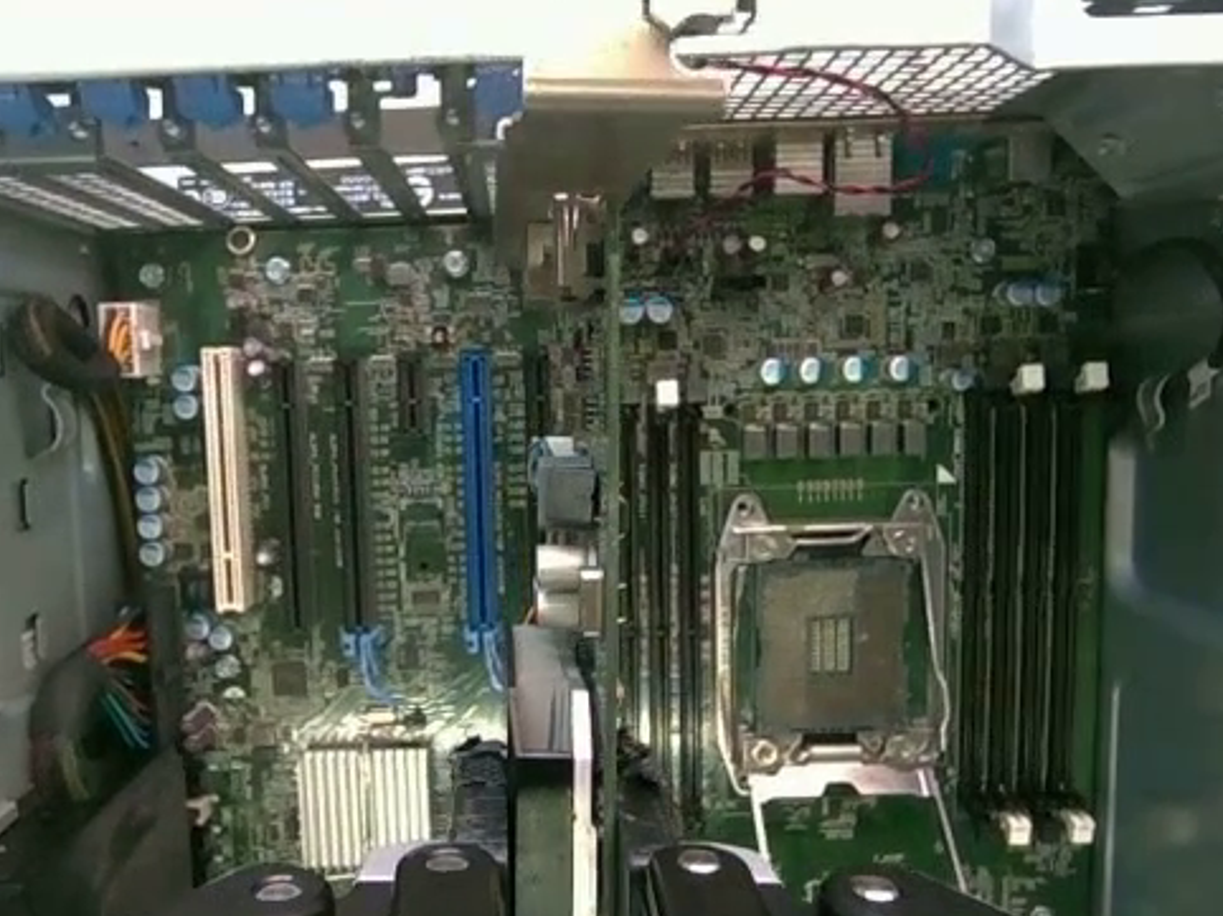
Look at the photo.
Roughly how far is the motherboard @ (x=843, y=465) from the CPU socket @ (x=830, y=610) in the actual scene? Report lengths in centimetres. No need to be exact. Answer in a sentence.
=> Measured in 3D, the distance from the motherboard @ (x=843, y=465) to the CPU socket @ (x=830, y=610) is 5 centimetres.
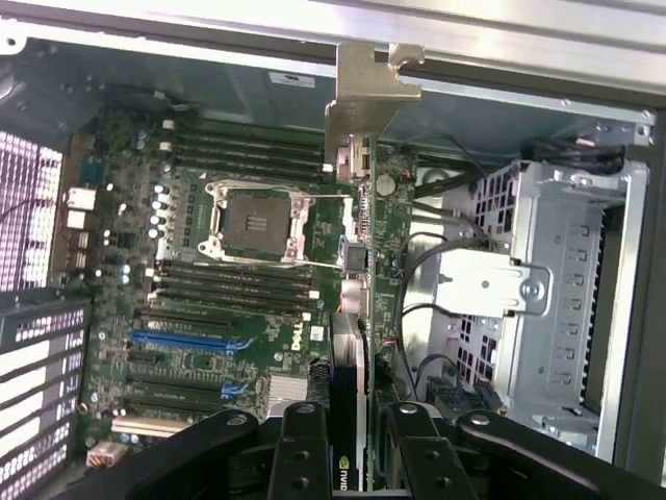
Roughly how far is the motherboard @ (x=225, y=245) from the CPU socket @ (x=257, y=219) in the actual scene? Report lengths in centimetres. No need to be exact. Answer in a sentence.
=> Measured in 3D, the distance from the motherboard @ (x=225, y=245) to the CPU socket @ (x=257, y=219) is 4 centimetres.
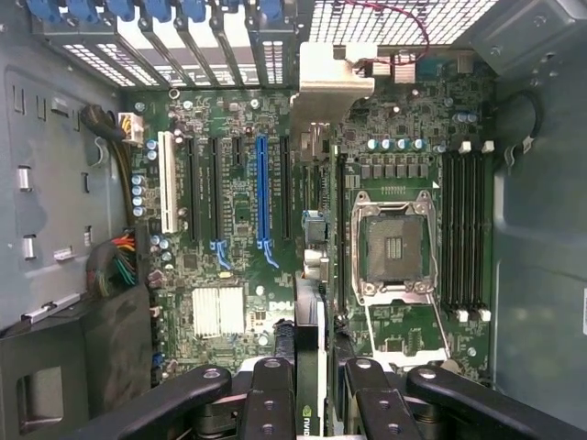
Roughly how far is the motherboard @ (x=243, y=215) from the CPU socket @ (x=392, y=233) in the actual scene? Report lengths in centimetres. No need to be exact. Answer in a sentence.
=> Measured in 3D, the distance from the motherboard @ (x=243, y=215) to the CPU socket @ (x=392, y=233) is 13 centimetres.
